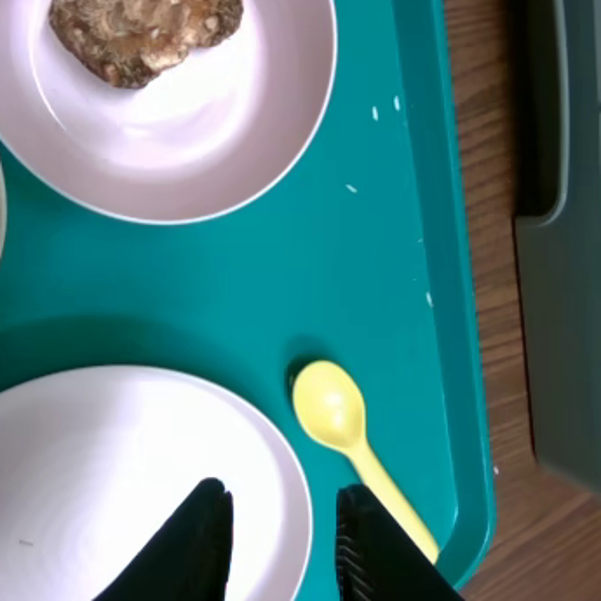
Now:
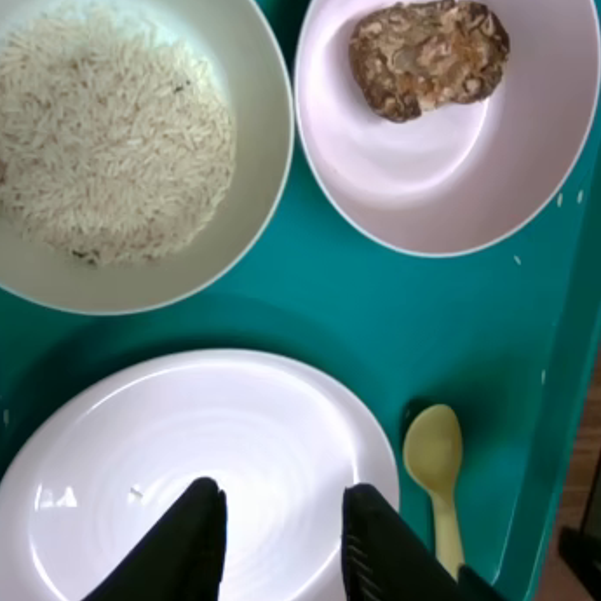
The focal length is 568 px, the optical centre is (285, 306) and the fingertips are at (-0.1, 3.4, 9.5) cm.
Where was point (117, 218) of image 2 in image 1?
out of view
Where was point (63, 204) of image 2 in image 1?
out of view
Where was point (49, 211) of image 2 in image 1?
out of view
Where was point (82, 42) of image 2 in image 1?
out of view
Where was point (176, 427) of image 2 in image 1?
[39, 467]
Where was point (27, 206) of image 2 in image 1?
out of view
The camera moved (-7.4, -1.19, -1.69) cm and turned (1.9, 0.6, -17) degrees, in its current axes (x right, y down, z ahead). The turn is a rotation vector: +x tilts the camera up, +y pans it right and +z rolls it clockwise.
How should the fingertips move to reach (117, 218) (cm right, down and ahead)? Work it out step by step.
In image 1: out of view, so can't triangulate
Depth by eye ≈ 20.3 cm
Right of the camera = (x − centre x) × depth / focal length = (117 − 285) × 20.3 / 568 = -6.0 cm
Down from the camera = (y − centre y) × depth / focal length = (218 − 306) × 20.3 / 568 = -3.1 cm
From the fingertips = (right, down, depth) − fingertips = (-6.0, -3.1, 20.3) − (-0.1, 3.4, 9.5) = (-5.9, -6.5, 10.8) cm
Between the fingers? no
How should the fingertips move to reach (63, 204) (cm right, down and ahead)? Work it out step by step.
In image 1: out of view, so can't triangulate
Depth by eye ≈ 19.9 cm
Right of the camera = (x − centre x) × depth / focal length = (63 − 285) × 19.9 / 568 = -7.8 cm
Down from the camera = (y − centre y) × depth / focal length = (204 − 306) × 19.9 / 568 = -3.6 cm
From the fingertips = (right, down, depth) − fingertips = (-7.8, -3.6, 19.9) − (-0.1, 3.4, 9.5) = (-7.7, -7.0, 10.4) cm
Between the fingers? no
